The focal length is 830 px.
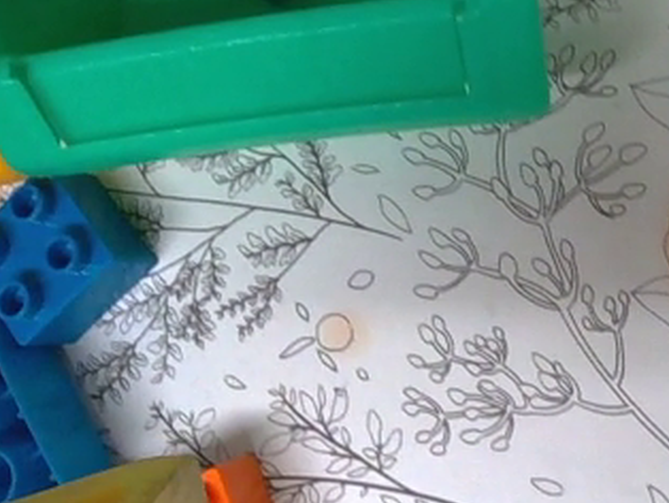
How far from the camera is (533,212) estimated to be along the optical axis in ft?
0.607

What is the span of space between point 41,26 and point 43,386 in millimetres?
84

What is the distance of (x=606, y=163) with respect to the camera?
0.180 metres

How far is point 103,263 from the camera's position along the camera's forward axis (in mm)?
201

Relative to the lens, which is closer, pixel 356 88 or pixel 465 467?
pixel 356 88

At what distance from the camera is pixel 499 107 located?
0.160 m

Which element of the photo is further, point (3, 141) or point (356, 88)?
point (3, 141)

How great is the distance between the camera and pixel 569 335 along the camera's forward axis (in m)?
0.181

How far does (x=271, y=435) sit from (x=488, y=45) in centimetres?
10.6

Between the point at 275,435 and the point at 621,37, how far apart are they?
12.3 centimetres

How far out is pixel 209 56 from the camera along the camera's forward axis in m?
0.166

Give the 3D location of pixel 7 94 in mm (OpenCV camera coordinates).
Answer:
(-67, -33, 177)

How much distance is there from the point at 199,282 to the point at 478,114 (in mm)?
87

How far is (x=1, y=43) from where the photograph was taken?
175 mm

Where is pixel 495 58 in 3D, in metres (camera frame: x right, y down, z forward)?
(0.030, -0.036, 0.152)

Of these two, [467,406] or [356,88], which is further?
[467,406]

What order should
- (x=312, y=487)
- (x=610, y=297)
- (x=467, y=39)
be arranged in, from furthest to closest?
1. (x=312, y=487)
2. (x=610, y=297)
3. (x=467, y=39)

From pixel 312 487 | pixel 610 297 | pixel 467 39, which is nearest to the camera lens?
pixel 467 39

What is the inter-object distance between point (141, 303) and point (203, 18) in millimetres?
74

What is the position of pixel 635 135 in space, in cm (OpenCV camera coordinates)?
(6.7, -2.6, 17.8)

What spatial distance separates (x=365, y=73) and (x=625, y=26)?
2.55 inches

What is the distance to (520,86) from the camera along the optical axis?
0.508 feet

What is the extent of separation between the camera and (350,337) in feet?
0.651
